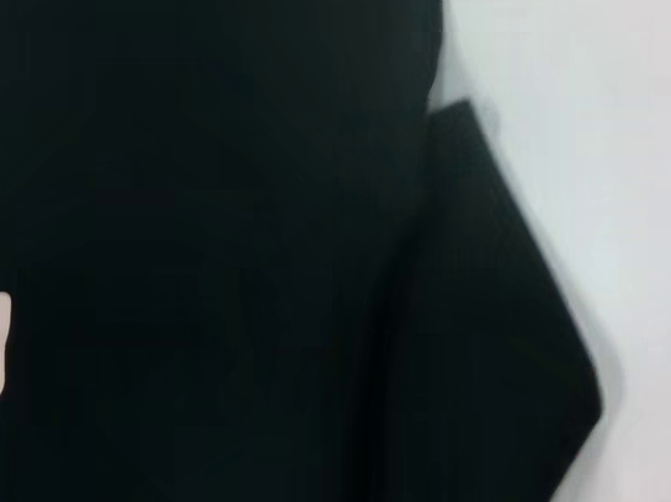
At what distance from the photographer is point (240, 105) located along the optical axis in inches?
12.17

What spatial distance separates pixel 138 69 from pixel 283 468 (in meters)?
0.19

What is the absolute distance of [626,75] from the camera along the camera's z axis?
0.26 metres

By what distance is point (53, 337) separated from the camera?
0.30 m

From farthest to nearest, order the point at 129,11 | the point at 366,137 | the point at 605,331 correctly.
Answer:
the point at 129,11
the point at 366,137
the point at 605,331

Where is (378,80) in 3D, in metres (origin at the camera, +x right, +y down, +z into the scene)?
(0.017, -0.067, 0.293)

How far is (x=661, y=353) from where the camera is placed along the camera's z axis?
0.23 metres

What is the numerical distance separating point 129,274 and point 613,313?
180mm

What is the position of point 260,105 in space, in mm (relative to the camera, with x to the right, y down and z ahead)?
(-31, -60, 306)

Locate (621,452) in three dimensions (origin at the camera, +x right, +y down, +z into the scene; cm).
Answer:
(8.5, 6.0, 22.5)

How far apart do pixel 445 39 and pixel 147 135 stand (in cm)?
13.0

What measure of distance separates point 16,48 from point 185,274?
0.513 feet

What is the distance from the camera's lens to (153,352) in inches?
11.11

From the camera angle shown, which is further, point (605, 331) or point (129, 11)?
point (129, 11)

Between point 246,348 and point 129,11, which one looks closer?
point 246,348

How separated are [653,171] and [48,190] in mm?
240

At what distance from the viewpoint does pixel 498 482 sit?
0.23 m

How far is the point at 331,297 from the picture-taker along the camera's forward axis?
268 mm

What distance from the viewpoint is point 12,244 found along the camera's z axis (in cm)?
31.8

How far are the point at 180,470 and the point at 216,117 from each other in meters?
0.14

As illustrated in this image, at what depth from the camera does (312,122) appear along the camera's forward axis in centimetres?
29.6

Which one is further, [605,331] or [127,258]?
[127,258]

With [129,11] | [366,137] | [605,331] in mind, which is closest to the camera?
[605,331]
